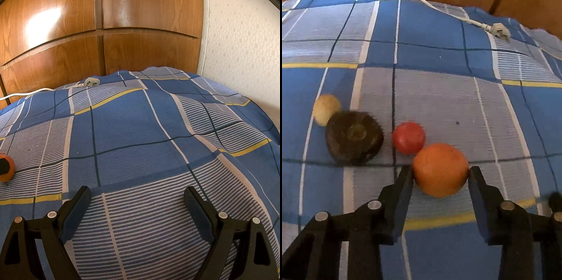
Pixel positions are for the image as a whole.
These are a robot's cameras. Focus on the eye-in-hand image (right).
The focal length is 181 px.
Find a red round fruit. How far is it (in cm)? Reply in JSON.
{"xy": [409, 138], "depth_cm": 12.8}
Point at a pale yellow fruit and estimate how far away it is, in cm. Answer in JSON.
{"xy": [325, 109], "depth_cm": 11.8}
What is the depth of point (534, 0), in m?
0.323
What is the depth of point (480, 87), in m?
0.208
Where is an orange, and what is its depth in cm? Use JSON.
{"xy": [440, 169], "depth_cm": 10.1}
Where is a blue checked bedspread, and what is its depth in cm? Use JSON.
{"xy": [471, 100], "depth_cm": 19.2}
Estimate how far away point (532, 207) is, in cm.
14.4
